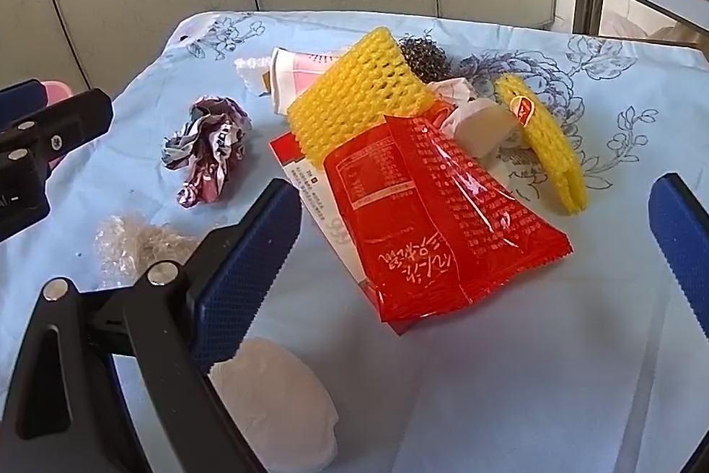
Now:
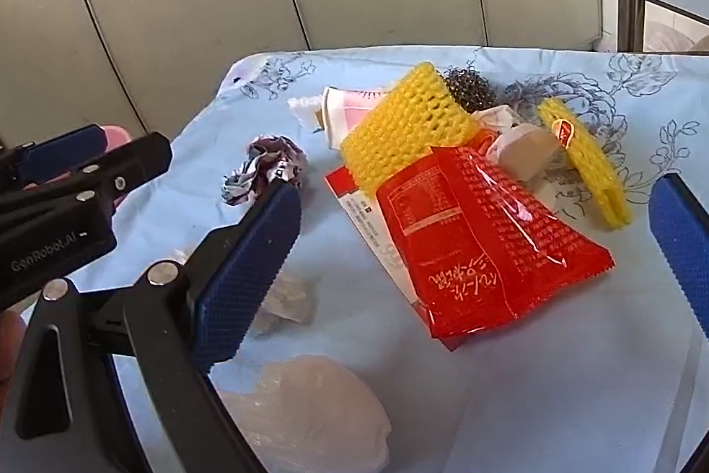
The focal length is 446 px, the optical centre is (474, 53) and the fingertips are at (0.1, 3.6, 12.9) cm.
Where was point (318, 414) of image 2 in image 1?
[261, 402]
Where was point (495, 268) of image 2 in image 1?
[450, 249]
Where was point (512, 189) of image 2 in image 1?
[468, 166]
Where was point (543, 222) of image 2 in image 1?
[500, 202]
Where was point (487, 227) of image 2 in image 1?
[441, 205]
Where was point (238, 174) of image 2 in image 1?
[179, 136]
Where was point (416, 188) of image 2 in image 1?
[367, 159]
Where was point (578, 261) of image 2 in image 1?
[535, 245]
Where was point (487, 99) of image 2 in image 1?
[442, 71]
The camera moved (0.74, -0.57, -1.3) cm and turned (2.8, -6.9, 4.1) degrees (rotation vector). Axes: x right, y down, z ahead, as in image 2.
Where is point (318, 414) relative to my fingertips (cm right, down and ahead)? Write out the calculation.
In image 1: (261, 402)
Lens distortion: too large to triangulate
Depth by eye ≈ 12.3 cm
Right of the camera ≈ -6.1 cm
Down from the camera ≈ 14.1 cm
From the fingertips = (right, down, depth) − fingertips = (-6.1, 14.1, 12.3) − (0.1, 3.6, 12.9) = (-6.2, 10.5, -0.6) cm
Is that point where the fingertips would close? no
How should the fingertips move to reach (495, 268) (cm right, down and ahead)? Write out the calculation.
In image 1: (450, 249)
Lens distortion: too large to triangulate
Depth by eye ≈ 18.5 cm
Right of the camera ≈ 1.0 cm
Down from the camera ≈ 9.7 cm
From the fingertips = (right, down, depth) − fingertips = (1.0, 9.7, 18.5) − (0.1, 3.6, 12.9) = (0.9, 6.1, 5.6) cm
Is that point where the fingertips would close? no
